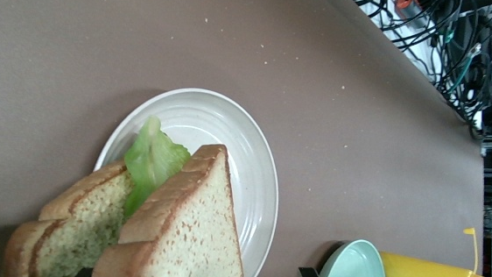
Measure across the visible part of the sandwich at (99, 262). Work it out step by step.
True span ≈ 13.0 cm
Edges: (4, 275), (238, 245)
Span in the image = sqrt((238 - 4)^2 + (275 - 245)^2) = 236 px
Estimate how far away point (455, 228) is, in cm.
91.0
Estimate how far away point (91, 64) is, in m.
0.249
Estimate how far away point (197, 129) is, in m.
0.302
